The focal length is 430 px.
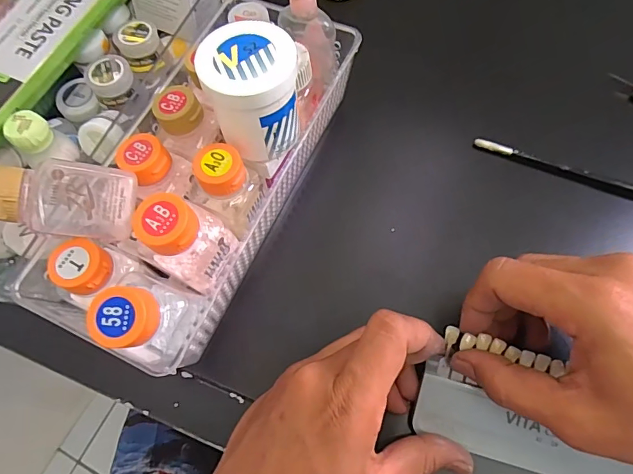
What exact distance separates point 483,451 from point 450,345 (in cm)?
6.4

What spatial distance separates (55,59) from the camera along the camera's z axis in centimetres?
30.3

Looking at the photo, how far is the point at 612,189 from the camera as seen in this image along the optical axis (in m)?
0.325

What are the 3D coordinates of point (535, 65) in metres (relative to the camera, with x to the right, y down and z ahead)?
(0.230, -0.180, 0.454)

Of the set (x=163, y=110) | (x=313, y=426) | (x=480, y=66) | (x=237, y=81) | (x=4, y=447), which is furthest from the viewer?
(x=4, y=447)

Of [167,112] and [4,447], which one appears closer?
[167,112]

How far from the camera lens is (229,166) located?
263mm

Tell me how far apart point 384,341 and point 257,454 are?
0.279 feet

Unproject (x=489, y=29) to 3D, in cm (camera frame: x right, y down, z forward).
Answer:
(18.8, -22.5, 47.0)

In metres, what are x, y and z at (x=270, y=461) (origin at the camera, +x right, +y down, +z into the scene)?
(-0.022, 0.109, 0.209)

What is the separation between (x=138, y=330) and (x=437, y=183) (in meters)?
0.414

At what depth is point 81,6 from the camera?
31.2 cm

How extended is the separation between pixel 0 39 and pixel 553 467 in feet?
1.447

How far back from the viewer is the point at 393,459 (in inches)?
9.12

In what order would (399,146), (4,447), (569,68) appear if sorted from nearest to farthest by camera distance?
(569,68)
(399,146)
(4,447)

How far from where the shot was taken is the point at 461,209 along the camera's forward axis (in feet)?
1.724

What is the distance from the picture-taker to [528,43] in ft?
1.482

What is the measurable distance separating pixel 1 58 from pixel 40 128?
0.055m

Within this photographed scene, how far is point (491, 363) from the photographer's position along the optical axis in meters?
0.235

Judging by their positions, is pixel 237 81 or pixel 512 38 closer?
pixel 237 81

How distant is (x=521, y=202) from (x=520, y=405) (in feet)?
1.098

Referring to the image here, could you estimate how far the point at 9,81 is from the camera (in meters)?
0.284

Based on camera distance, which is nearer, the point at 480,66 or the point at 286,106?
the point at 286,106
